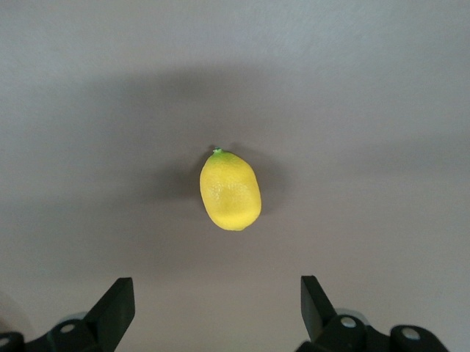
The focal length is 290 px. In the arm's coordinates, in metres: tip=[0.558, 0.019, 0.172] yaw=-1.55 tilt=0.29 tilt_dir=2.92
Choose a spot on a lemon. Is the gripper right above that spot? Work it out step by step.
Lemon: pixel (230, 194)
Where the gripper would land: (234, 183)
Offset right in the picture ≈ -0.003 m
Offset up in the picture ≈ -0.010 m
Picture right, in the arm's axes = (cos(yaw), sin(yaw)) = (cos(-1.55), sin(-1.55)) = (0.021, -1.000)
Picture up, in the arm's axes = (-sin(yaw), cos(yaw)) = (1.000, 0.021)
Move = offset right * picture right + offset up * picture up = -0.003 * (0.021, -1.000) + (-0.010) * (1.000, 0.021) = (-0.010, 0.003) m
New position = tip + move = (0.558, 0.019) + (-0.010, 0.003) = (0.548, 0.022) m
Length of the move = sqrt((-0.010)^2 + 0.003^2) = 0.010 m
Lined up (within 0.02 m)? 0.010 < 0.02, so yes
